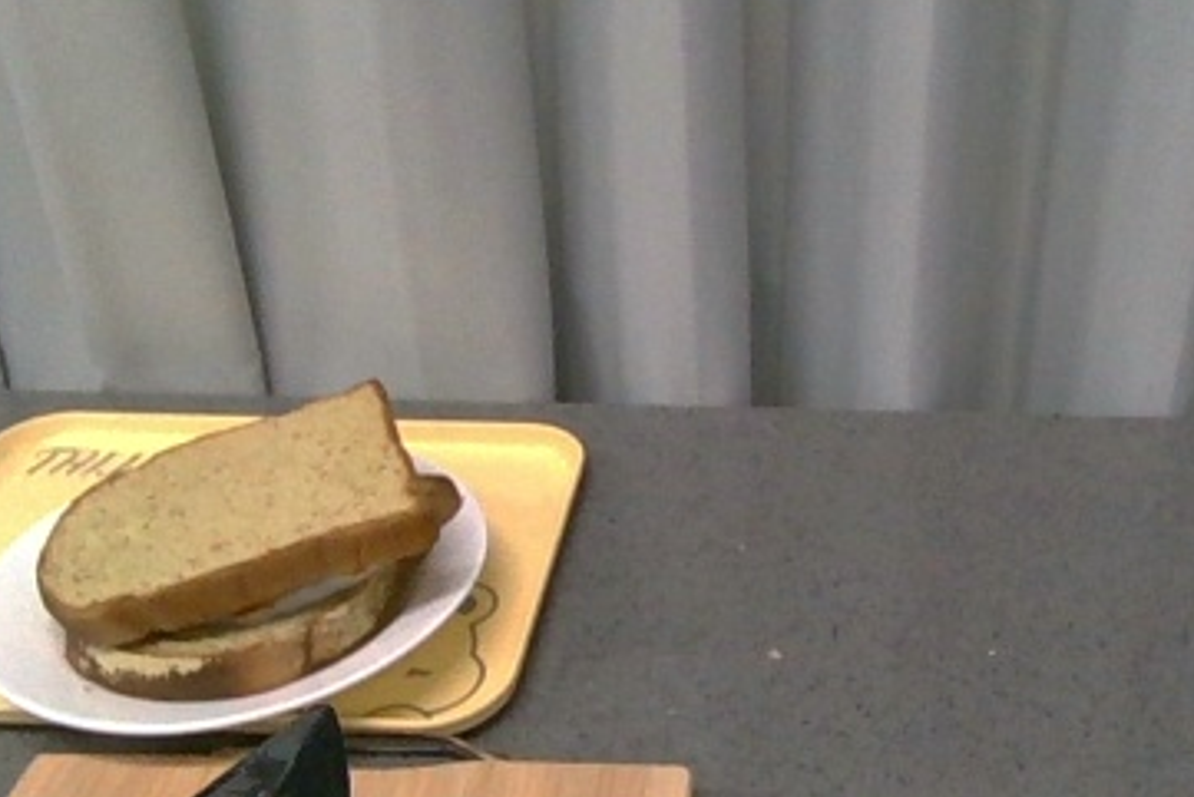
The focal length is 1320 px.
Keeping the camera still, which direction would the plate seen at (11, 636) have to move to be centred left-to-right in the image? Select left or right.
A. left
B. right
B
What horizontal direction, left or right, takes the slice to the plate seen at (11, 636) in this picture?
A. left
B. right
A
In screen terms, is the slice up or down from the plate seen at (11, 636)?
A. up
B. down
A
